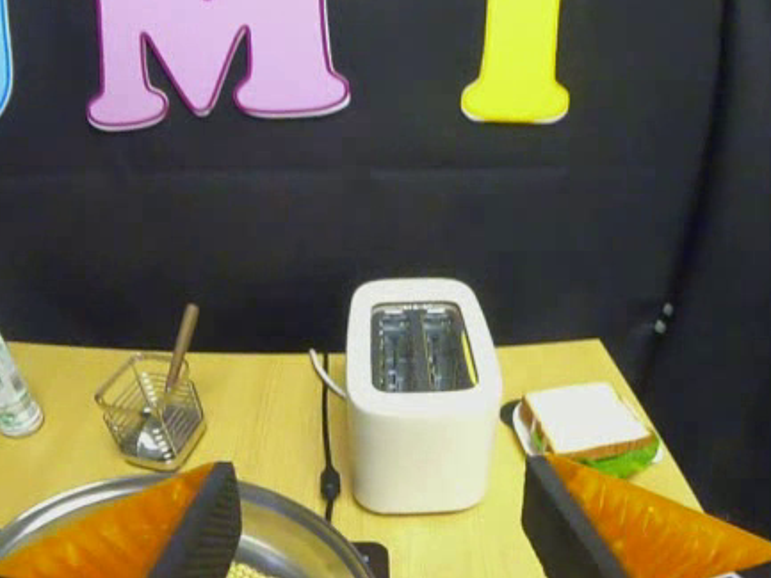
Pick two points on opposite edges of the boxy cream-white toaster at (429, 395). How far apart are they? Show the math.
Real size ≈ 12.0 cm
Edge pixels: (346, 395), (501, 395)
Size in pixels = 501 − 346 = 155 px
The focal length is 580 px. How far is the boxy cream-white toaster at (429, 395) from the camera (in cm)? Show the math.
Distance from the camera = focal length × real size ÷ size in pixels = 580 × 12.0 ÷ 155 = 44.9 cm
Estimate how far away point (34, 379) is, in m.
0.684
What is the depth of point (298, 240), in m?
0.853
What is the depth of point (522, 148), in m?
0.836
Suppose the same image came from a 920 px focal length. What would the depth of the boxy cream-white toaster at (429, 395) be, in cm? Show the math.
Distance from the camera = focal length × real size ÷ size in pixels = 920 × 12.0 ÷ 155 = 71.2 cm
